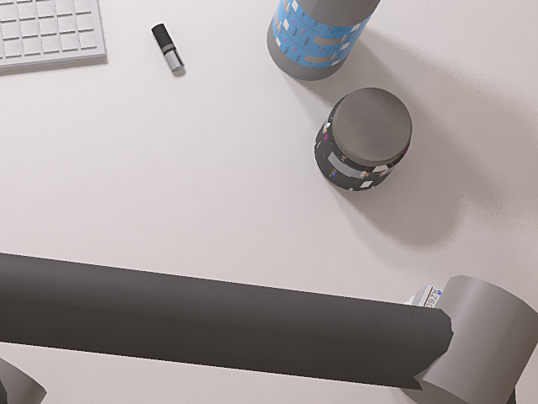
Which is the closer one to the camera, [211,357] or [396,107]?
[211,357]

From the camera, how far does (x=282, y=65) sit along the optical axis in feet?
5.39

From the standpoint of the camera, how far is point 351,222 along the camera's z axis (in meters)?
1.63

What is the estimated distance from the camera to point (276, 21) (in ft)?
5.26

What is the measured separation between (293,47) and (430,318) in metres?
0.53

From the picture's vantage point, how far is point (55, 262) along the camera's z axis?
3.541ft

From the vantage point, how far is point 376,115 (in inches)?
61.26

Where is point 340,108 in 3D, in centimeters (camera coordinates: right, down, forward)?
(6.9, -9.1, 155.2)

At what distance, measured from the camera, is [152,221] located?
159.3 centimetres

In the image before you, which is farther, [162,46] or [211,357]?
[162,46]

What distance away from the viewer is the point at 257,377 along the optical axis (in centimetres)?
156.9

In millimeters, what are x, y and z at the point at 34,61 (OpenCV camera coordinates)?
(-236, -141, 1603)

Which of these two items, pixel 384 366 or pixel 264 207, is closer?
pixel 384 366

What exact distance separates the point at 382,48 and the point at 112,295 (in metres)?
0.69

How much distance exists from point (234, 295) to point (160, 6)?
0.62 m

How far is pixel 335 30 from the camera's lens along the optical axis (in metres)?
1.52

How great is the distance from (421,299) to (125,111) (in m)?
0.38
